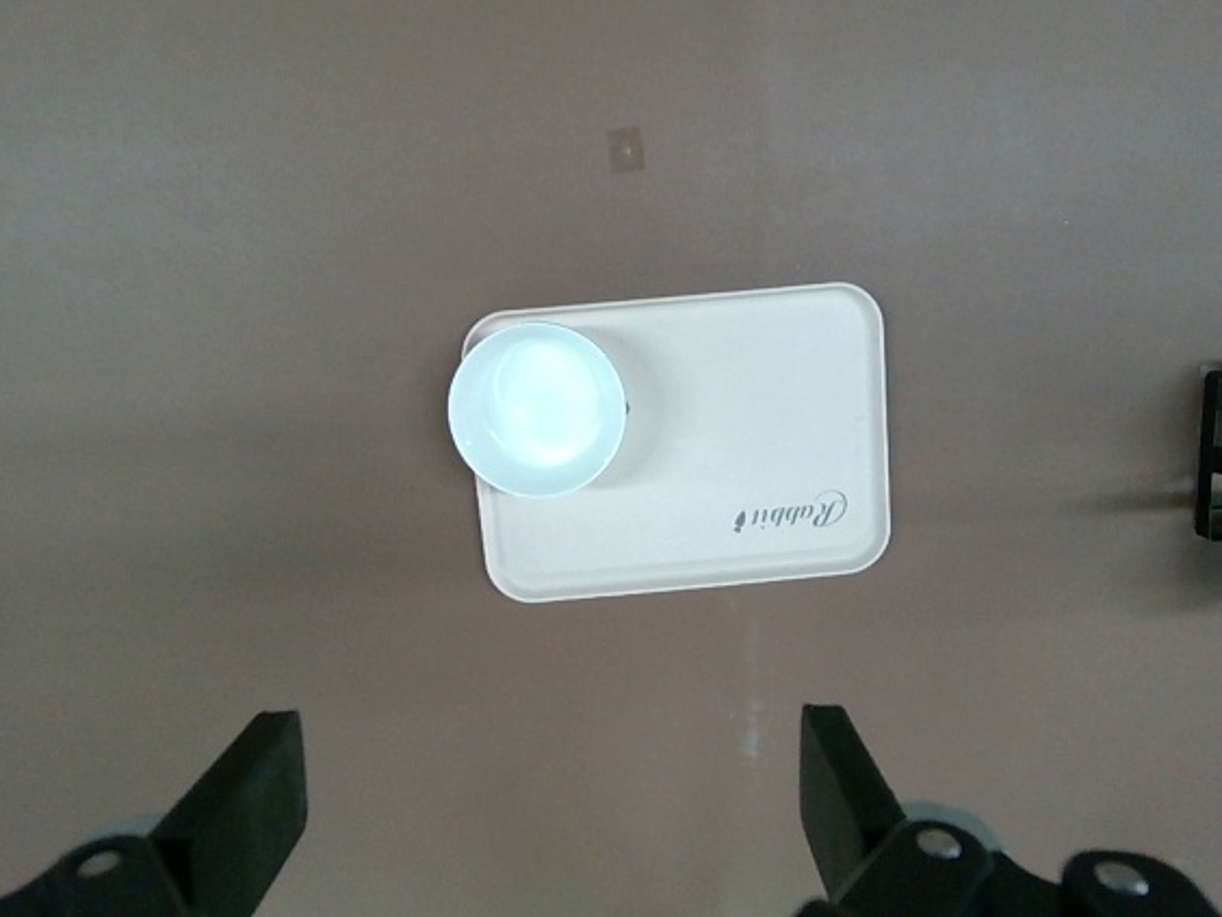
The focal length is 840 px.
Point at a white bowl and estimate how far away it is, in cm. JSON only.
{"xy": [538, 397], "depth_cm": 59.9}
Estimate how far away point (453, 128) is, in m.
0.59
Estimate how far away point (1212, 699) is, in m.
0.67
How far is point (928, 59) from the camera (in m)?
0.59
